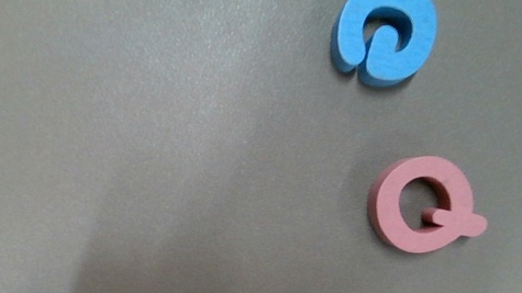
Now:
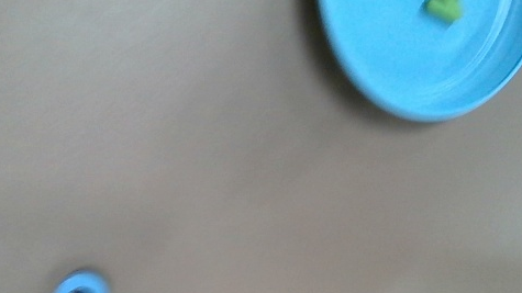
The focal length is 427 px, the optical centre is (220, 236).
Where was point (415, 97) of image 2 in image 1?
out of view
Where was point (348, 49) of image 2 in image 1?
out of view
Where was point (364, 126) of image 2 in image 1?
out of view
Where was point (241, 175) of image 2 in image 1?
out of view
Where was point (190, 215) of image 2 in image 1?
out of view
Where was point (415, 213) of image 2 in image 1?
out of view
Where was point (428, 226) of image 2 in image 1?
out of view
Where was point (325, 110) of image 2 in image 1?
out of view
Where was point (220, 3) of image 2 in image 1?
out of view
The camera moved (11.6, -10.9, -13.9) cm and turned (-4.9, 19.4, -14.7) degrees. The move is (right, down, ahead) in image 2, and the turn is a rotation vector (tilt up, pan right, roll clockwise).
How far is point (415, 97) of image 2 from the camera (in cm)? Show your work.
Same point in image 1: out of view, so can't triangulate
Estimated depth ≈ 31.2 cm
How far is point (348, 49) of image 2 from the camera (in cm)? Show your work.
Same point in image 1: out of view, so can't triangulate
Estimated depth ≈ 27.9 cm
